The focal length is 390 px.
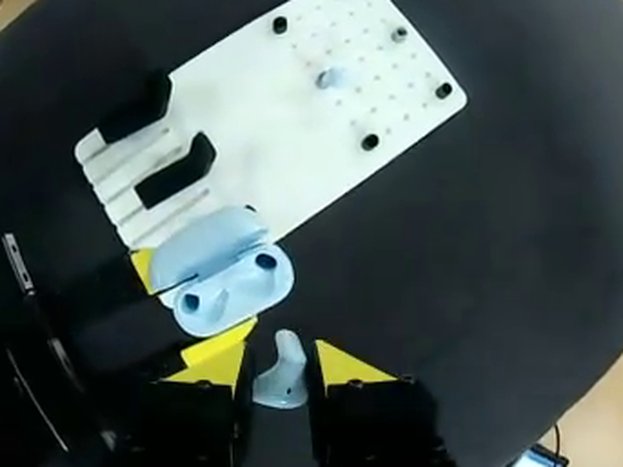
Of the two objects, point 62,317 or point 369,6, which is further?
point 369,6

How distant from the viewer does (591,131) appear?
0.31 metres

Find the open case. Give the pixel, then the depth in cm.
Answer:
(220,278), 14.4 cm

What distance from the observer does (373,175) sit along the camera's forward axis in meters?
0.29

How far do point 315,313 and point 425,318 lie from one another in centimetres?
9.1

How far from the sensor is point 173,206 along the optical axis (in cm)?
27.6

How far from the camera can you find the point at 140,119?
0.25 meters

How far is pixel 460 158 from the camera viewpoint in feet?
0.98

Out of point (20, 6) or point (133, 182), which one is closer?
point (133, 182)

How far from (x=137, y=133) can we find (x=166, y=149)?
0.03 meters

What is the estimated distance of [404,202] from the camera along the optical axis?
0.972 feet

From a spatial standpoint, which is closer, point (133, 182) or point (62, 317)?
point (62, 317)

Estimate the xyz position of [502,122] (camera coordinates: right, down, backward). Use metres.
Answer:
(0.171, -0.096, -0.303)

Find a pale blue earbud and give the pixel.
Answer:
[282,378]

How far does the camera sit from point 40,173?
272 millimetres

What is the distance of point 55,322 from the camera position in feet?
0.46

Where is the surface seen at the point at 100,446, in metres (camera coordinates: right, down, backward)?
(-0.188, 0.199, -0.273)

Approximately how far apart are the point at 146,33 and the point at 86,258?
200mm

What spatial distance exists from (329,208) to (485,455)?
0.29m
